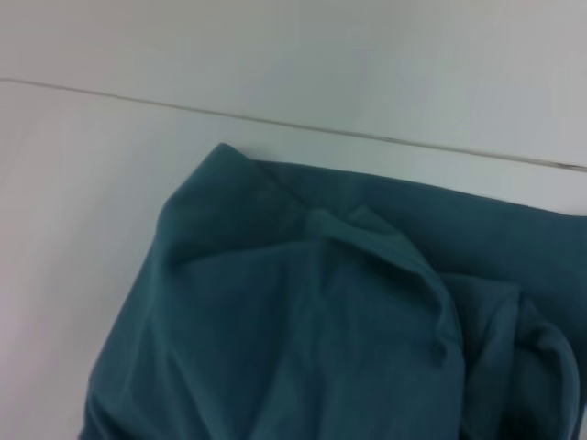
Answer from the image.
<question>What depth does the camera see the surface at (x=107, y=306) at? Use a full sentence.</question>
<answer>From where the picture was taken, the surface at (x=107, y=306) is about 39.6 cm away.</answer>
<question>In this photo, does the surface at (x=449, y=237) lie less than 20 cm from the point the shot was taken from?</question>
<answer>No.</answer>
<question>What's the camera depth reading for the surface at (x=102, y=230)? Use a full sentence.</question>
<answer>The picture puts the surface at (x=102, y=230) at a depth of 43.2 cm.</answer>
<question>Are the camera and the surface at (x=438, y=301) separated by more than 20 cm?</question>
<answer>Yes.</answer>
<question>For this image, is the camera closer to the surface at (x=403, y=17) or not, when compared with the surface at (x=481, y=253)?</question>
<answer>No.</answer>
